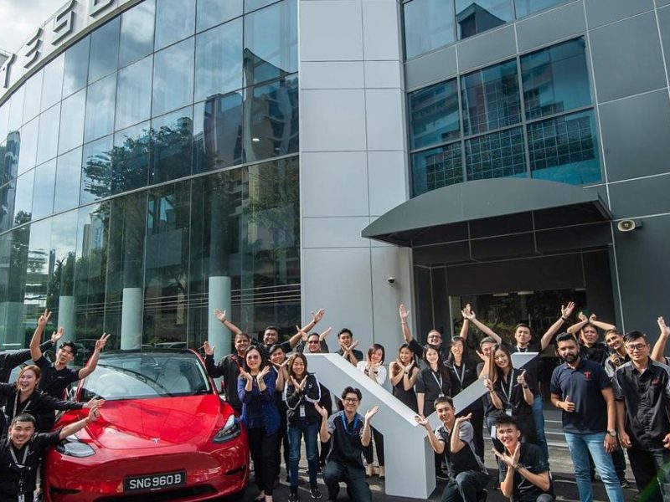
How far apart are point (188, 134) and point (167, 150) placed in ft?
2.89

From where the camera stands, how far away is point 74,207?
636 inches

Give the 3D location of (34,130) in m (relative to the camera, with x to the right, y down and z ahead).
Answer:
(-11.35, -4.58, 18.75)

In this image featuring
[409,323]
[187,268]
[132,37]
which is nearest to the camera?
[409,323]

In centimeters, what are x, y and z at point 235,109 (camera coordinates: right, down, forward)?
(-254, -364, 1276)

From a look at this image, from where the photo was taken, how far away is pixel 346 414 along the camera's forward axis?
17.1 feet

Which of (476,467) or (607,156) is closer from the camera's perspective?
(476,467)

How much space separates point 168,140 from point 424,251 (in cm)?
793

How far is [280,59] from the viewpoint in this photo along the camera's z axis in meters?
12.3

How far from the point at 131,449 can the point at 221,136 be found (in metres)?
9.85

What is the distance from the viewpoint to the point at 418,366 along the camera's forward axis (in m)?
6.67

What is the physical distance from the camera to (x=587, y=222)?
8850 millimetres

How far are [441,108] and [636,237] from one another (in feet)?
15.7

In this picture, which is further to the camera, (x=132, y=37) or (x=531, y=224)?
(x=132, y=37)

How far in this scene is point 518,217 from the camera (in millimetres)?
9586

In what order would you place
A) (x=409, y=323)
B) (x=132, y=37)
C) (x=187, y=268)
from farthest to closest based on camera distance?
(x=132, y=37) → (x=187, y=268) → (x=409, y=323)

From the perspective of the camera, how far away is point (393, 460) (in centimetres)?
556

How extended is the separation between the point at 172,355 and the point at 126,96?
38.3ft

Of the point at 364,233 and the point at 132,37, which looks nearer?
the point at 364,233

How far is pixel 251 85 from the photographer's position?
12.6 meters

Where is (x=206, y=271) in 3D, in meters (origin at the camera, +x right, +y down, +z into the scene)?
(-3.28, 0.52, 12.67)

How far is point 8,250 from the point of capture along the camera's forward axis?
19.0 meters

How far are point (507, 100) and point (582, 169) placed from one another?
7.08 ft
